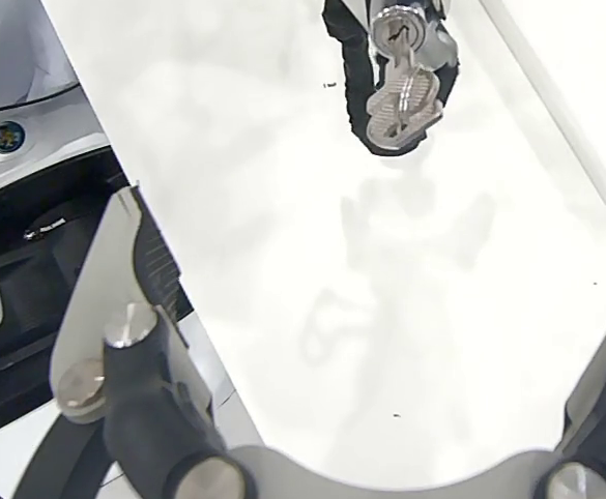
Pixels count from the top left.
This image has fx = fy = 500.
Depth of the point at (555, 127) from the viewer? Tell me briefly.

It's 43.5 cm away.

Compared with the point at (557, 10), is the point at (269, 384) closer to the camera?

no

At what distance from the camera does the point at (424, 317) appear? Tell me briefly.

Roughly 47.4 cm.

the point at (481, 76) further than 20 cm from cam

yes

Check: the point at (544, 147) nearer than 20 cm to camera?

no

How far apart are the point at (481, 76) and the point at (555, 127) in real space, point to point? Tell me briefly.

approx 9.0 cm

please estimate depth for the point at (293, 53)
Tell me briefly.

Depth: 46.9 cm.

